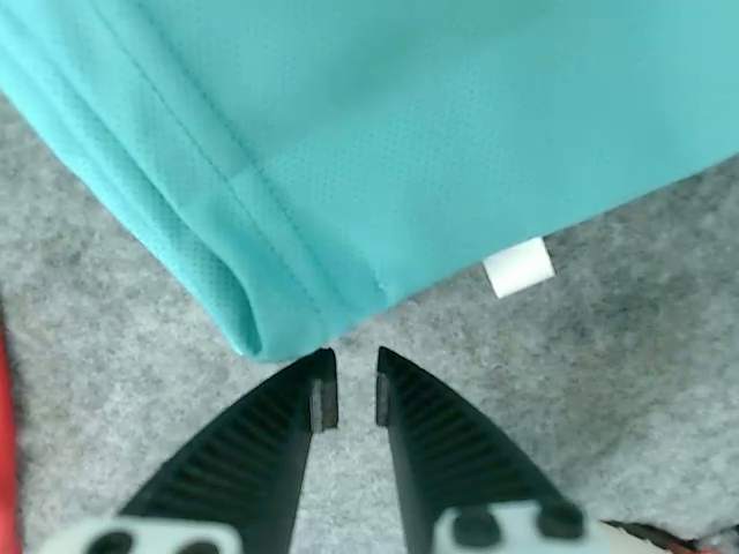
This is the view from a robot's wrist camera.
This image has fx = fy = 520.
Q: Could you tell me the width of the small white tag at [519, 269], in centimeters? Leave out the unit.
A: 1.5
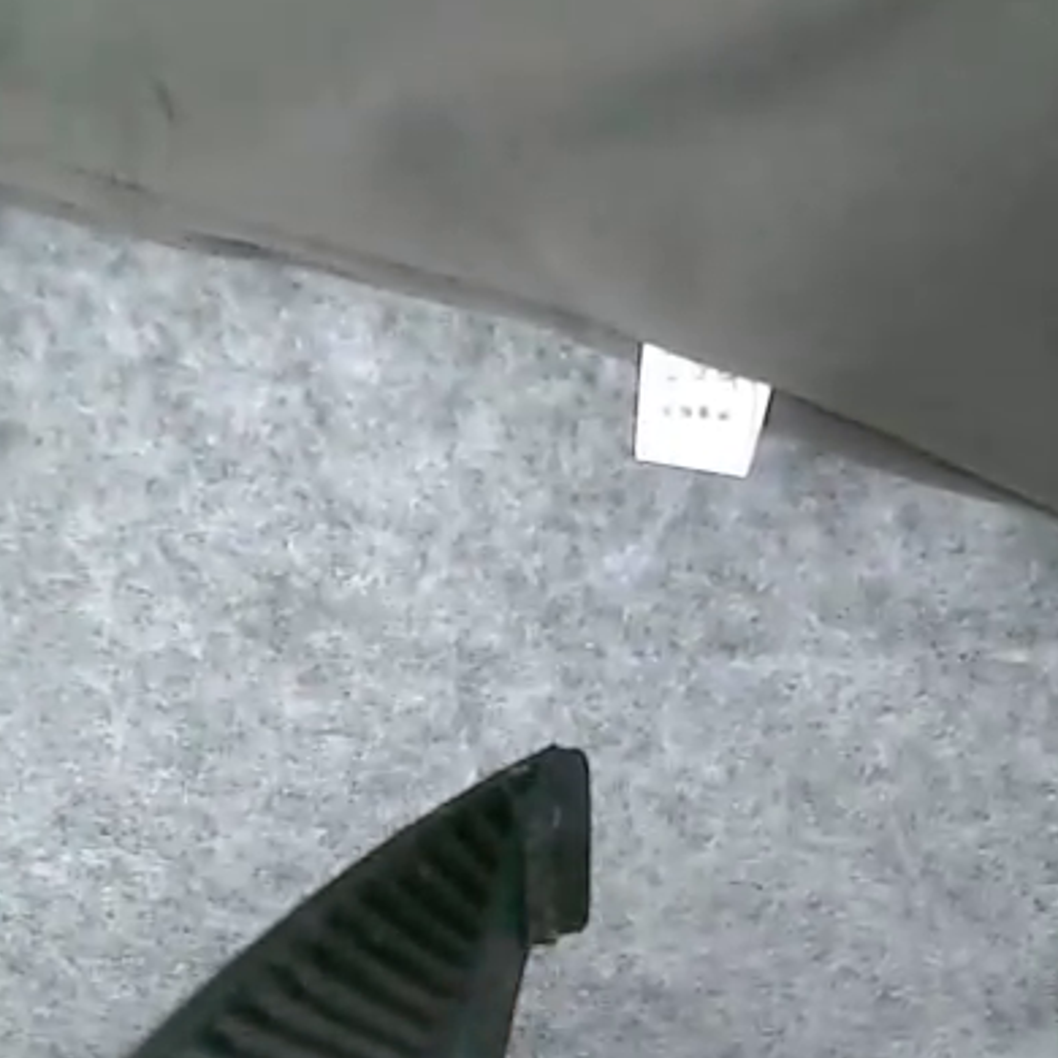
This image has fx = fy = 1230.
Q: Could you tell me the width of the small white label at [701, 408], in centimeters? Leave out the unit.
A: 1.6
